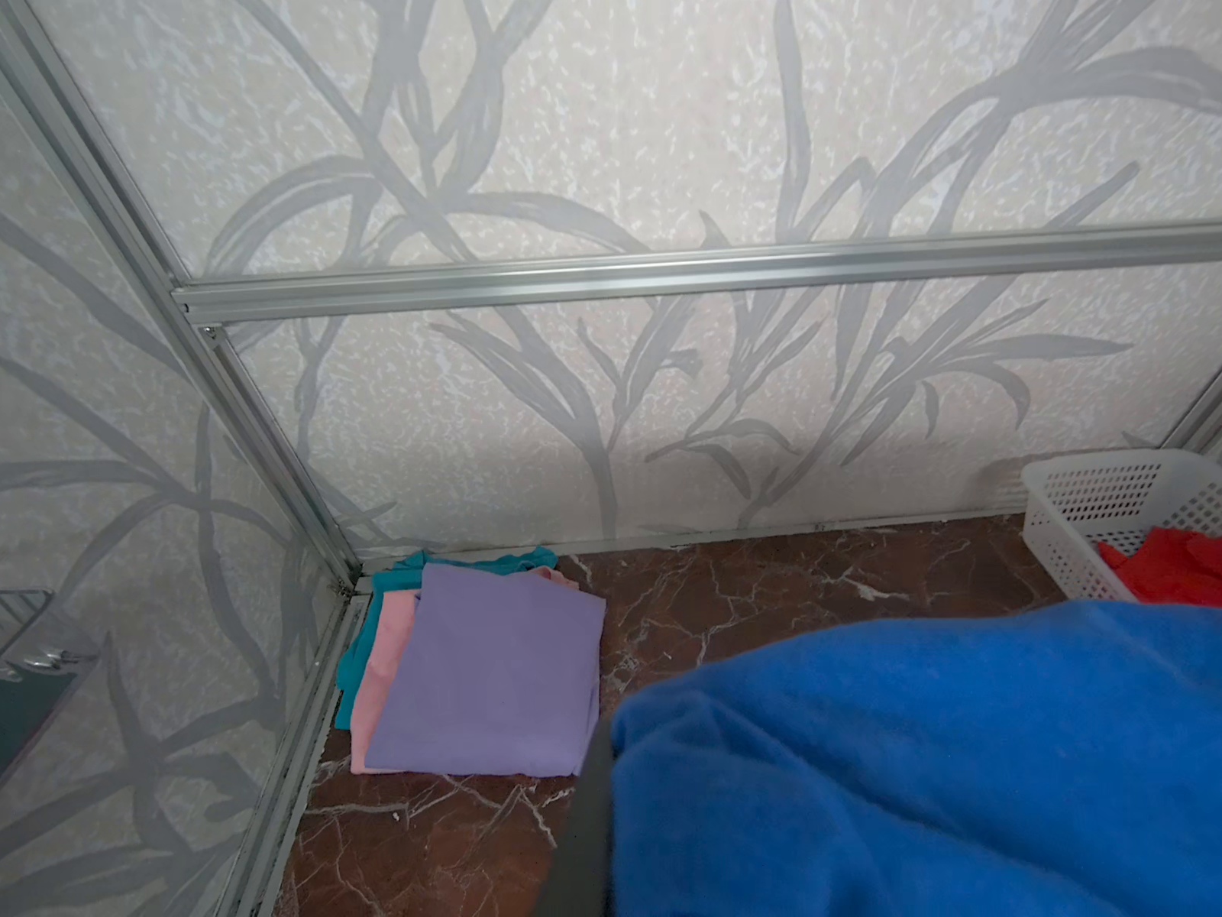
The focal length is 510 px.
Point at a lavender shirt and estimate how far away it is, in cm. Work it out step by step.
Position in the image: (487, 675)
Endpoints: (365, 667), (599, 674)
Apparent size = √((599 − 365)² + (674 − 667)²) = 234 px
Physical size ≈ 27.1 cm
Depth = focal length × physical size ÷ apparent size = 510 × 27.1 ÷ 234 = 59.1 cm
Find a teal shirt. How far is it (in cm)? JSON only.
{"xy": [362, 644], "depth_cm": 62.8}
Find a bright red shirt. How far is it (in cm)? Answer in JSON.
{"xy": [1201, 568], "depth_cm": 65.7}
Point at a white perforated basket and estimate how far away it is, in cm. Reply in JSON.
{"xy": [1106, 509], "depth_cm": 73.2}
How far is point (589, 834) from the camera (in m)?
0.07
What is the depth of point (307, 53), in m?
0.40
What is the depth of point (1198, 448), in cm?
70.8
